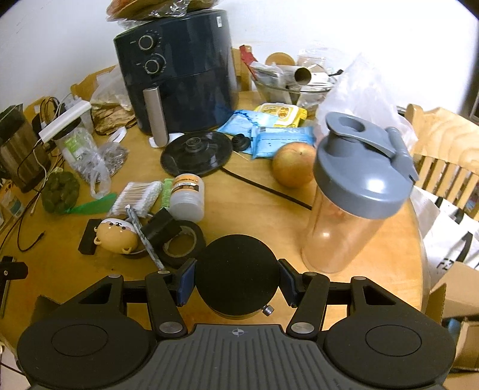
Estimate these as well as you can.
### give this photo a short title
cluttered wooden table

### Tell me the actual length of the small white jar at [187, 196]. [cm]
6.9 cm.

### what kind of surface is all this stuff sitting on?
a wooden table

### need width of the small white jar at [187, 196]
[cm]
4.8 cm.

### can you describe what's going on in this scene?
a black gripper reaches in over a messy wooden table. on the table there's a dark appliance with two dials, a big clear container with a grey-blue lid, a jar, a round orange-brown item and some blue and yellow packets. wooden chairs stand around it, and there's a cardboard box off to the right.

